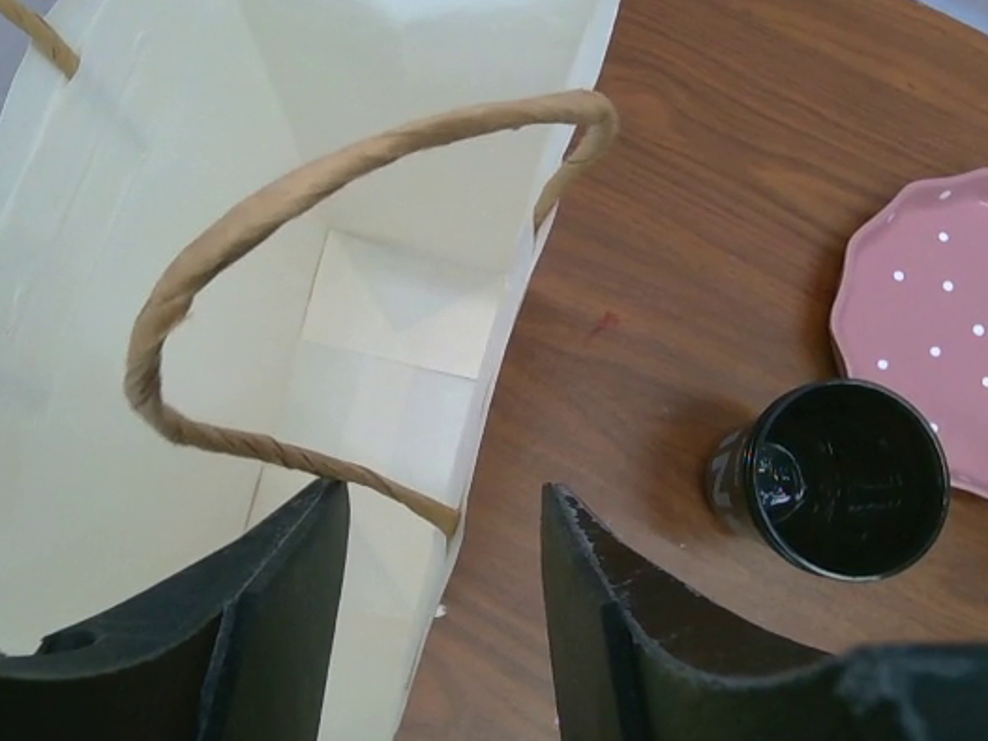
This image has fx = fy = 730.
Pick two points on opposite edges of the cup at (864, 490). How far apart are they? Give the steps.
True span ~ 9.2 cm
Opposite edges: (751, 425), (939, 534)
Span in pixels = sqrt((939 - 751)**2 + (534 - 425)**2) = 217 px
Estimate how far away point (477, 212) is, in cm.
34.4
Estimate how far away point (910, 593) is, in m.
0.416
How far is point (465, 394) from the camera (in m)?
0.420
